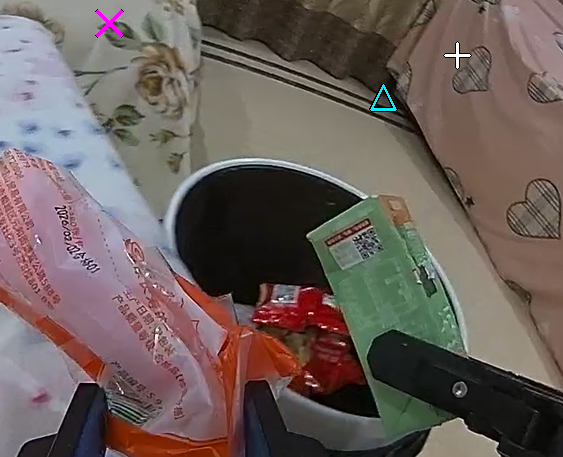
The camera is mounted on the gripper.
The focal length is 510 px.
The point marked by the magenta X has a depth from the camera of 2.5 ft.
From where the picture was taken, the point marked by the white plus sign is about 5.9 ft away.
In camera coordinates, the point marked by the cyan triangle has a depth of 7.4 ft.
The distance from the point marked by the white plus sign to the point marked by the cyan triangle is 1.7 ft.
